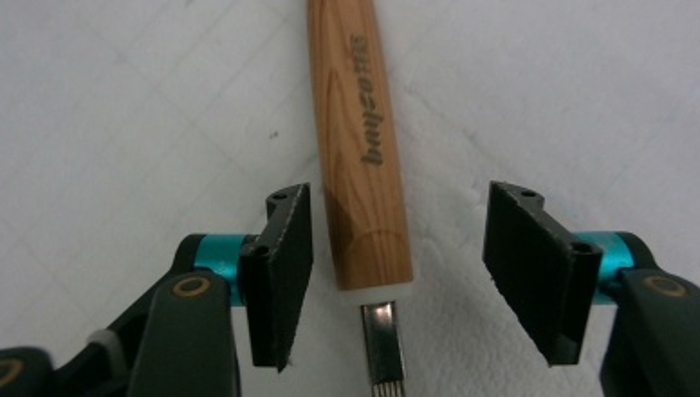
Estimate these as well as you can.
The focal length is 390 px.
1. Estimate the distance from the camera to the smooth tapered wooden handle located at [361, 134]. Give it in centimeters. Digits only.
10.5
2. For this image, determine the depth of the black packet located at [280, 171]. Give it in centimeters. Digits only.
not found
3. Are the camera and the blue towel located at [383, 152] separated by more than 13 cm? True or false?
not found
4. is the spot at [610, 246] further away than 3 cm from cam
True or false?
true
